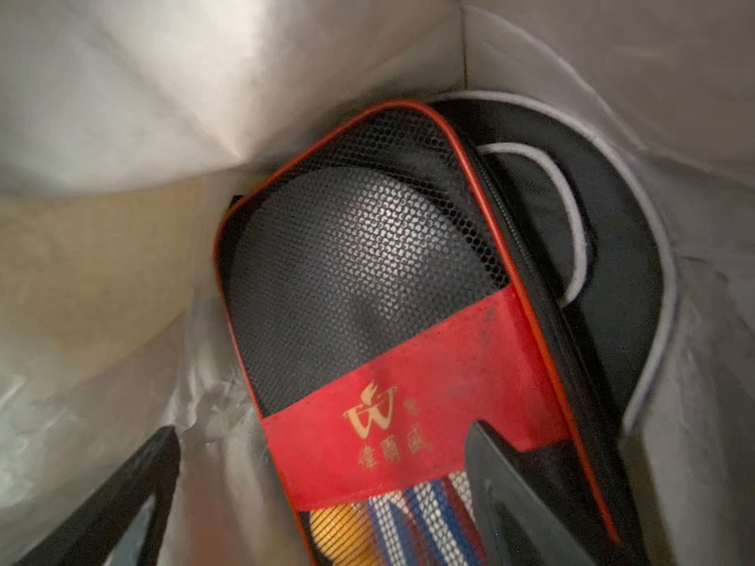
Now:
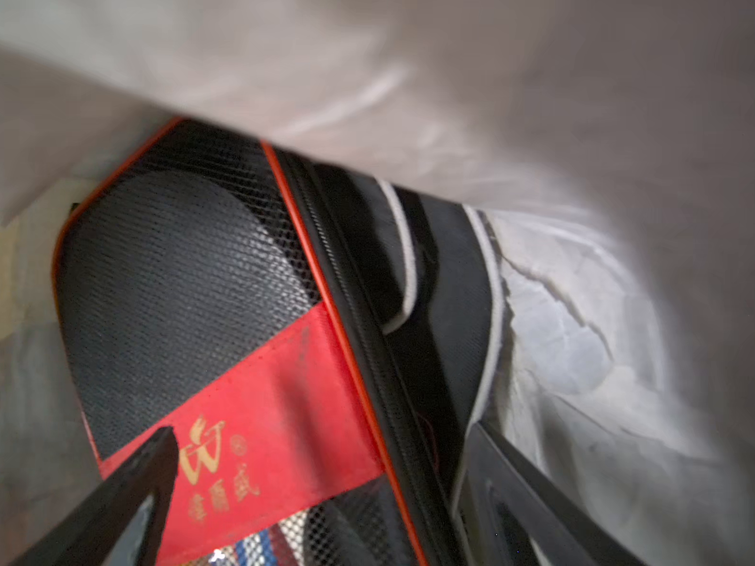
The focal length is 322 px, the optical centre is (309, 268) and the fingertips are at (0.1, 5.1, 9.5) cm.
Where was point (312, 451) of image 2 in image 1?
[490, 415]
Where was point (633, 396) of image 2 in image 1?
out of view
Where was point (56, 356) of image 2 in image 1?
[219, 326]
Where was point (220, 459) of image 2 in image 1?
[392, 418]
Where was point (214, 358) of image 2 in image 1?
[387, 332]
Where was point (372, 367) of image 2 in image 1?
[558, 343]
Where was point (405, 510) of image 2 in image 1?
[589, 469]
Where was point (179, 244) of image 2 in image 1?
[350, 232]
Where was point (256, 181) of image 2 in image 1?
[435, 175]
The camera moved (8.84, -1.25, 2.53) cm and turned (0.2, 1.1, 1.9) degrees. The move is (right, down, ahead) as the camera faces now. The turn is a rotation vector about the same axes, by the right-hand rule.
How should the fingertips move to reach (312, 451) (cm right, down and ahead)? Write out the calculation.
In image 1: (490, 415)
Lens distortion: small
With the camera's turn undone = (490, 415) rotated by (-0.2, -1.1, -1.9) degrees = (487, 409)
Disparity in x = 487 − 312 = 175 px
Pixels from centre = 487 − 309 = 178 px
Depth = (focal length × move right − pixels from centre × move ahead) ÷ disparity = (322 × 8.84 − 178 × 2.53) ÷ 175 = (2846.48 − 450.34) ÷ 175 = 2396.14 ÷ 175 = 13.7 cm
Right of the camera ≈ 0.1 cm
Down from the camera ≈ 7.3 cm
Offset = (right, down, depth) − fingertips = (0.1, 7.3, 13.7) − (0.1, 5.1, 9.5) = (0.0, 2.2, 4.2) cm
Is that point where the fingertips would close? no
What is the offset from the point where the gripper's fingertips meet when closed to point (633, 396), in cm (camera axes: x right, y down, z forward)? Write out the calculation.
In image 1: out of view, so can't triangulate
Depth by eye ≈ 9.8 cm
Right of the camera ≈ 9.9 cm
Down from the camera ≈ 3.7 cm
Offset = (right, down, depth) − fingertips = (9.9, 3.7, 9.8) − (0.1, 5.1, 9.5) = (9.8, -1.4, 0.3) cm
Is that point where the fingertips would close? no
